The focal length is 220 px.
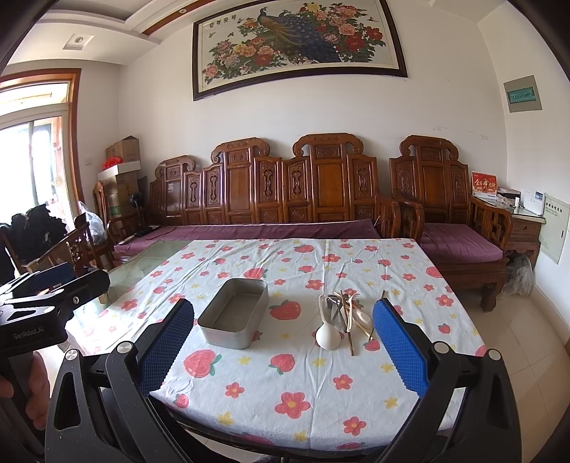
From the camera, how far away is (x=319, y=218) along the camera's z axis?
156.4 centimetres

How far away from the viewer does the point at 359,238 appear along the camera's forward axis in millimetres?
1204

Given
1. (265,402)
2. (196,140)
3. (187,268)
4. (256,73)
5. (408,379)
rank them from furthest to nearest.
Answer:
(196,140) → (256,73) → (187,268) → (265,402) → (408,379)

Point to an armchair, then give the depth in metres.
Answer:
(460,228), 1.147 metres

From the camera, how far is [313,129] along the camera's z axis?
1.477 meters

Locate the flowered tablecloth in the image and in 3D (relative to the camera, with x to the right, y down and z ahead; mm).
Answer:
[303, 370], at (37, 245, 359)

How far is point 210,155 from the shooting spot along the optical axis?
5.674 feet

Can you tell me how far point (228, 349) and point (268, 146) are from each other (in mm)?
1494

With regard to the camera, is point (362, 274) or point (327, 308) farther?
point (362, 274)

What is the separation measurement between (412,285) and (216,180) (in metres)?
1.631

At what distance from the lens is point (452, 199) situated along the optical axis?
126.6 cm

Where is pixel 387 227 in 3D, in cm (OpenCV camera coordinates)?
(56.2, -7.0, 109.5)

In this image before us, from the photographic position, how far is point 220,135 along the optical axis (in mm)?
1648

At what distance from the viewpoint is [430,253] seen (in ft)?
2.998

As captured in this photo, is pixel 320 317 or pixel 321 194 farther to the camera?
pixel 321 194

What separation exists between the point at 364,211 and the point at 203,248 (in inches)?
43.05

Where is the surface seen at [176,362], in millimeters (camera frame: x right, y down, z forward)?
(-230, 263, 378)

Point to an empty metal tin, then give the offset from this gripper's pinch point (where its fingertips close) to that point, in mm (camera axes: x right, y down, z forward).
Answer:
[234,313], offset (-128, 154, 406)

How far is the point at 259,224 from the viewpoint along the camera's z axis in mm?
1663

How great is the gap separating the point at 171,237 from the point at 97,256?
0.781 m
